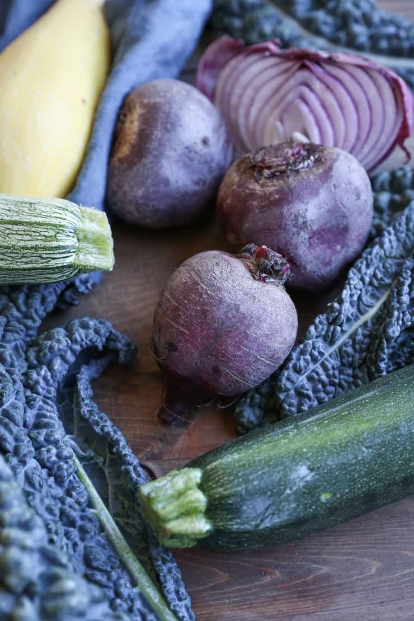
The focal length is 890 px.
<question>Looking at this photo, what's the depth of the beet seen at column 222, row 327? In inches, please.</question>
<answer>about 14.3 inches</answer>
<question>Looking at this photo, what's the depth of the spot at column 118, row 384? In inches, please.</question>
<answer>about 16.0 inches</answer>
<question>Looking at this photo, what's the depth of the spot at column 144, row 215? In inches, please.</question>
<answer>about 17.0 inches</answer>
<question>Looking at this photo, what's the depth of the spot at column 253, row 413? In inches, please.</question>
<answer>about 15.2 inches</answer>
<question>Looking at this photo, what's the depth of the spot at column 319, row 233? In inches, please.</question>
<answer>about 15.5 inches</answer>
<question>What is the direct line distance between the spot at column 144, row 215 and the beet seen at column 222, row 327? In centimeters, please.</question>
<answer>about 9.3 centimeters</answer>
